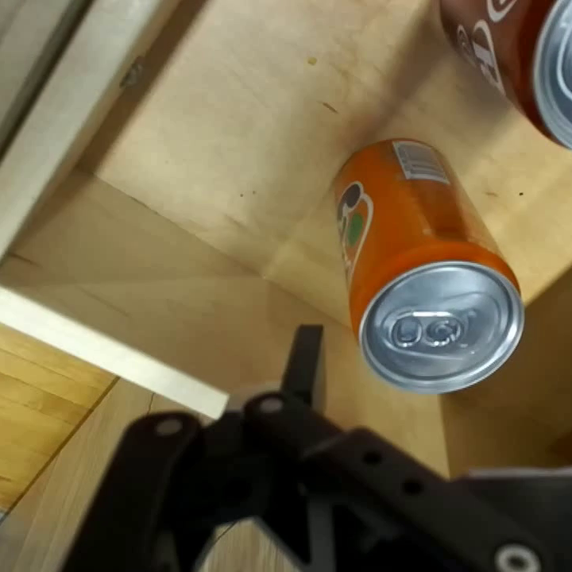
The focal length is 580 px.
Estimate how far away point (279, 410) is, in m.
0.111
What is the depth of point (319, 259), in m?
0.287
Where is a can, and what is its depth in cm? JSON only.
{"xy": [435, 300], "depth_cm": 17.9}
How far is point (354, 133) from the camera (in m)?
0.254
